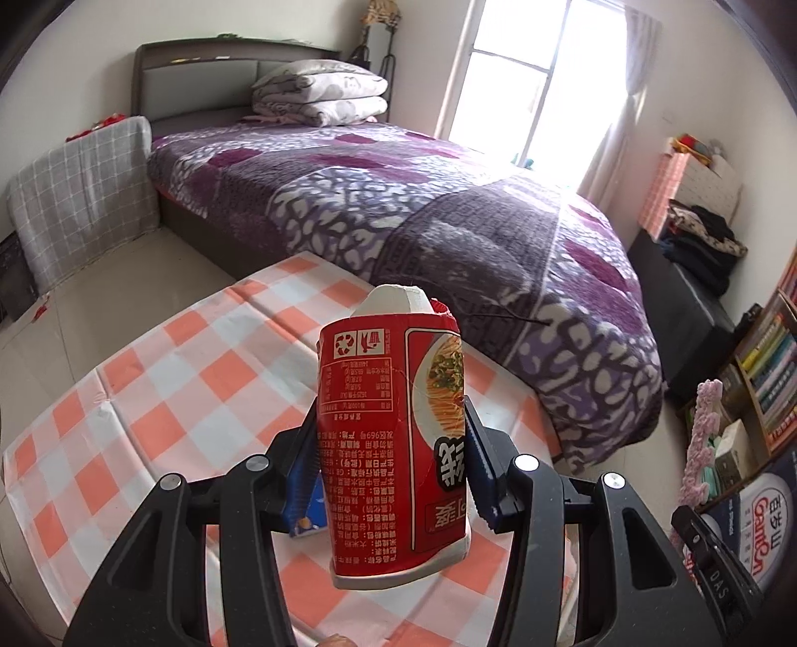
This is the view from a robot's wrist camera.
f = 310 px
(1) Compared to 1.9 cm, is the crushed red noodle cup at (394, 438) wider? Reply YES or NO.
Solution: YES
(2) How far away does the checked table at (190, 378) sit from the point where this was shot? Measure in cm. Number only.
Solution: 30.6
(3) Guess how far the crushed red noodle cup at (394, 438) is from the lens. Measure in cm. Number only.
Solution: 8.2
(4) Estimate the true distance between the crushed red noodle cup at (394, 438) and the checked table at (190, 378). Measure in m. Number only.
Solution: 0.331
